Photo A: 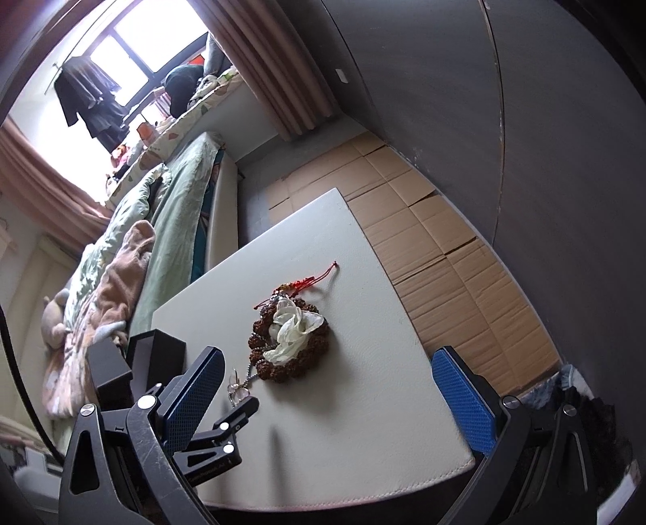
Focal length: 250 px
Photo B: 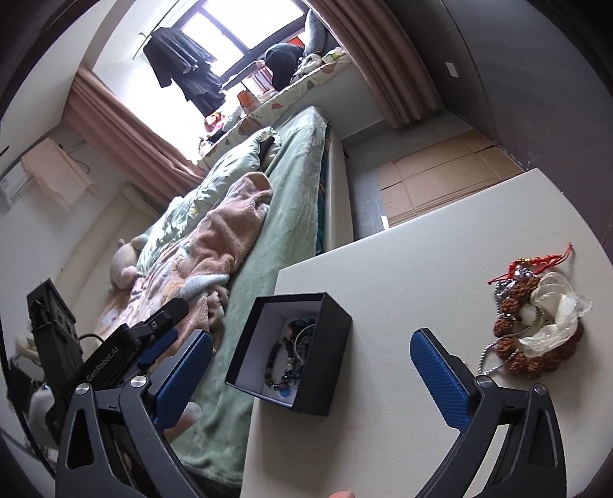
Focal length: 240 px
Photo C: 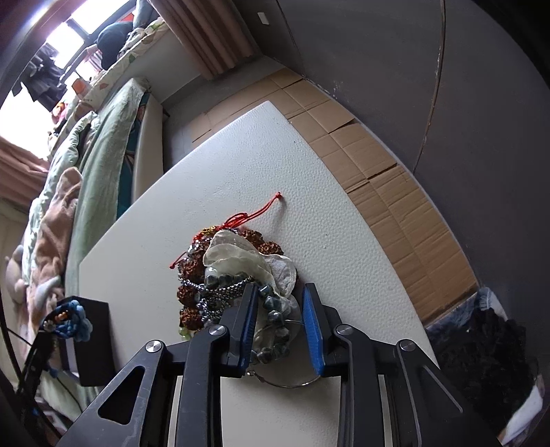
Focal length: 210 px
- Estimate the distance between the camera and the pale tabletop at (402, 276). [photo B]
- Roughly 248 millimetres.
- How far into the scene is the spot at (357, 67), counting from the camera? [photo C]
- I'd estimate 453 millimetres.
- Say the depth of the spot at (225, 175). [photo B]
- The spot at (225, 175) sits about 803 millimetres away.
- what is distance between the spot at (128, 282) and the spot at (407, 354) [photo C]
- My estimate is 265 millimetres.
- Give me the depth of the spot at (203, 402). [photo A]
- About 82 millimetres.
